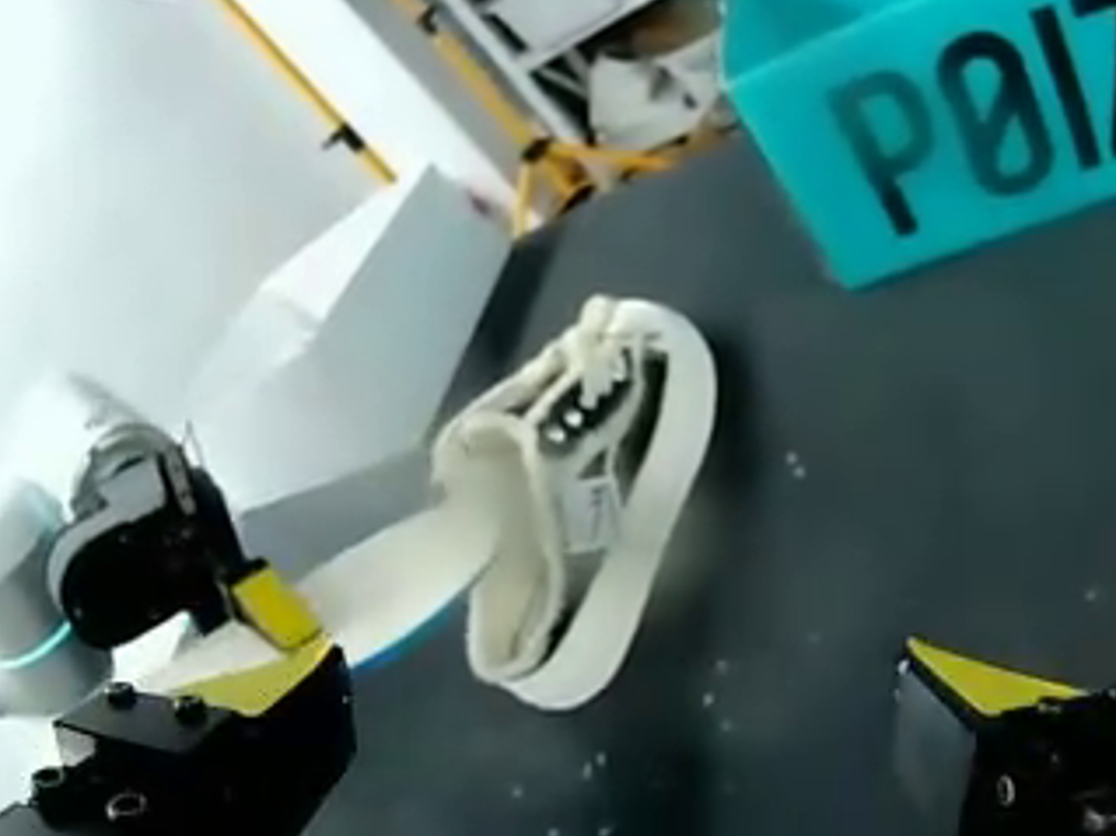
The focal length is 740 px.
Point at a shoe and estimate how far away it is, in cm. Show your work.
Position in the image: (578, 452)
Endpoints: (439, 444), (670, 534)
Size in the image = √((670 - 439)² + (534 - 444)²) = 248 px
Actual size ≈ 13.7 cm
Distance from the camera = focal length · actual size / size in the image = 740 · 13.7 / 248 = 40.9 cm
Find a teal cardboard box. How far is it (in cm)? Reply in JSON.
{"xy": [1093, 8], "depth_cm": 27.5}
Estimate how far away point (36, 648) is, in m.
0.316
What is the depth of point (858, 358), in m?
0.403
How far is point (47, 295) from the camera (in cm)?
132.7
